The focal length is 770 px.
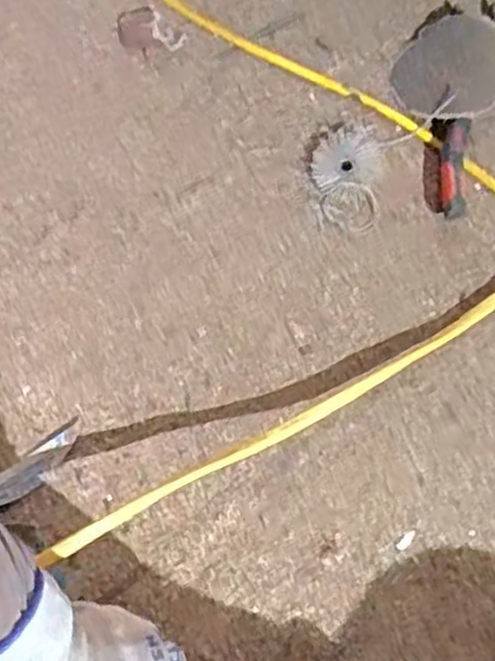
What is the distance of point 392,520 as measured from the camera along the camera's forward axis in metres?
0.477

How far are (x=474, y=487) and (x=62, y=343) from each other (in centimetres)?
27.9

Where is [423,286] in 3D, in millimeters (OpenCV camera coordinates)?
(119, -29, 529)

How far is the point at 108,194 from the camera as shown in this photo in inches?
21.31

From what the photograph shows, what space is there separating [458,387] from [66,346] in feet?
0.845

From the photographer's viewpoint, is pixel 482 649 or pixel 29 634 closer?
pixel 29 634

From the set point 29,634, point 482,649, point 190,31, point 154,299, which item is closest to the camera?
point 29,634

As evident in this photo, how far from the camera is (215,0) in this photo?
600mm

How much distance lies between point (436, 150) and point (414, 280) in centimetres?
9.9

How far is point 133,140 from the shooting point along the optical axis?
554 mm

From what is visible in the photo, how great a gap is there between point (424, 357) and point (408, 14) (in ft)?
0.888

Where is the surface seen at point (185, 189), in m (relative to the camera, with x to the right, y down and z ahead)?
(-0.043, -0.098, 0.548)

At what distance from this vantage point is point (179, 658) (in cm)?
39.6

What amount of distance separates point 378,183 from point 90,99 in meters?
0.212

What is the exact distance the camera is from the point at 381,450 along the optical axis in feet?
1.612

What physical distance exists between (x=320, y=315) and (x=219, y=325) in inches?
2.66

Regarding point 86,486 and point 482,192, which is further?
point 482,192

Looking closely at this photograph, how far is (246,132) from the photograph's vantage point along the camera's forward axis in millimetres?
560

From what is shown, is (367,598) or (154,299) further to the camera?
(154,299)

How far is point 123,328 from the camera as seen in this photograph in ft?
1.672

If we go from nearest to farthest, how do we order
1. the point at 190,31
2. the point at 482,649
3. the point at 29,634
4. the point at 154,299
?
1. the point at 29,634
2. the point at 482,649
3. the point at 154,299
4. the point at 190,31

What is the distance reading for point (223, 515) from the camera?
1.549 ft

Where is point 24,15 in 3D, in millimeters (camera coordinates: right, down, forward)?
(-164, -231, 585)
